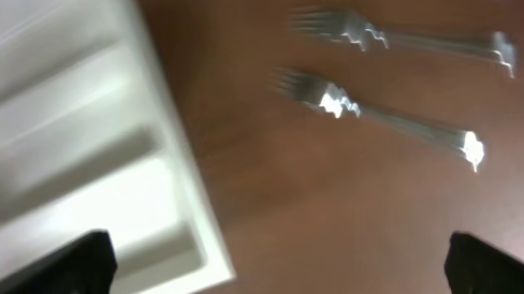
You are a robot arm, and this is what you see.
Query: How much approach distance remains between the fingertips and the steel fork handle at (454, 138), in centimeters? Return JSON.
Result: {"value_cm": 18.7}
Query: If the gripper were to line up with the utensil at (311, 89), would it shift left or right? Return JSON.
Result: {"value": "right"}
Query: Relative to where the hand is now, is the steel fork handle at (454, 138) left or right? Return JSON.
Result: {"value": "right"}
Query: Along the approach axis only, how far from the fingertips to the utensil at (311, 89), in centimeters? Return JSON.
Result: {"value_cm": 22.3}
